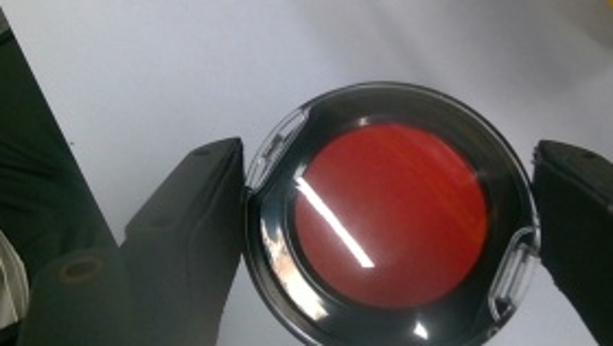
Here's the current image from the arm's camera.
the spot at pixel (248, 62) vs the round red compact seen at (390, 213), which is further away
The spot at pixel (248, 62).
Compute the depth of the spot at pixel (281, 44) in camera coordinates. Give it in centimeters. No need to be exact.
About 27 cm.
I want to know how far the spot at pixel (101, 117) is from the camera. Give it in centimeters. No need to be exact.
About 28 cm.
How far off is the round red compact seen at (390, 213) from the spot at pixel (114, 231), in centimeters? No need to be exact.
About 23 cm.
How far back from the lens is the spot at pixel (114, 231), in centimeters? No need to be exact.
About 28 cm.
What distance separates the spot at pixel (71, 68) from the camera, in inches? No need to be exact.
About 11 in.
